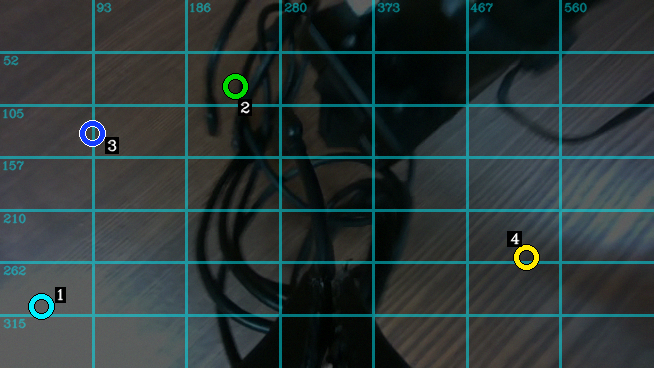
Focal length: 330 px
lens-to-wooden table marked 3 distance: 24 cm
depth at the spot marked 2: 26 cm
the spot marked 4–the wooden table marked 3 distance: 34 cm
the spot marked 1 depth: 22 cm
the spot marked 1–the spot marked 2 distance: 20 cm
